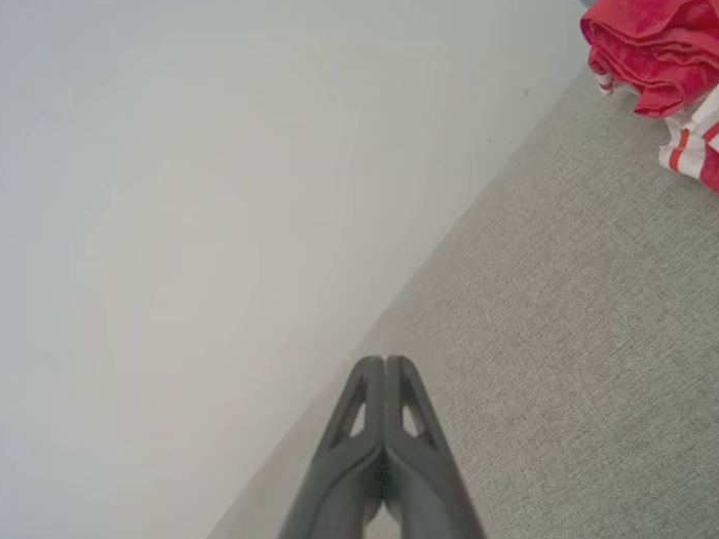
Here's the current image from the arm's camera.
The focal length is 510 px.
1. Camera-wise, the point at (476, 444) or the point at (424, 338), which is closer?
the point at (476, 444)
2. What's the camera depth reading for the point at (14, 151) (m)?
roughly 0.594 metres
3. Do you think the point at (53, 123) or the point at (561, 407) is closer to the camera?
the point at (561, 407)
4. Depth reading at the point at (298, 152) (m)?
roughly 0.628 metres
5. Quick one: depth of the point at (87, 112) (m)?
roughly 0.593 metres
